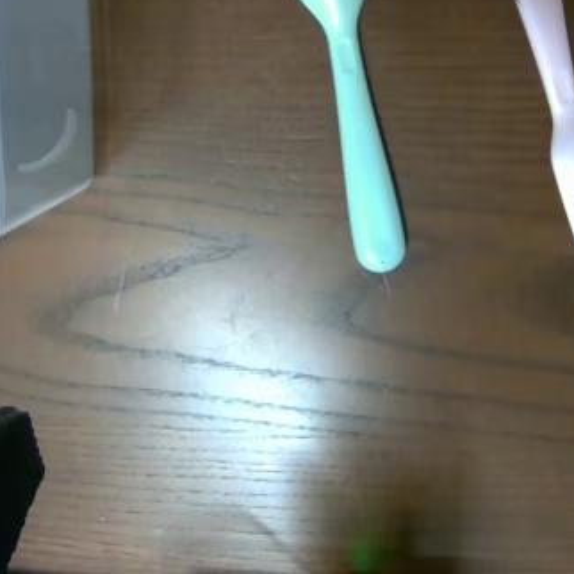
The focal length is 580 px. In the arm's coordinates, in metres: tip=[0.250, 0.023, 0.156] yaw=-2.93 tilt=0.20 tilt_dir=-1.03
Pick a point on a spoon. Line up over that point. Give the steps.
Spoon: pixel (375, 227)
Going straight down, the gripper lands at: (332, 240)
Offset right in the image ~ 0.018 m
Offset up in the image ~ 0.007 m
Image right, in the arm's axes = (cos(yaw), sin(yaw)) = (cos(-2.93), sin(-2.93)) = (-0.978, -0.210)
Image up, in the arm's axes = (-sin(yaw), cos(yaw)) = (0.210, -0.978)
Move = offset right * image right + offset up * image up = 0.018 * (-0.978, -0.210) + 0.007 * (0.210, -0.978) = (-0.016, -0.011) m
Target = tip + move = (0.250, 0.023) + (-0.016, -0.011) = (0.234, 0.012) m
Distance to move = sqrt((-0.016)**2 + (-0.011)**2) = 0.019 m
Already lined up (within 0.02 m)? 0.019 < 0.02, so yes
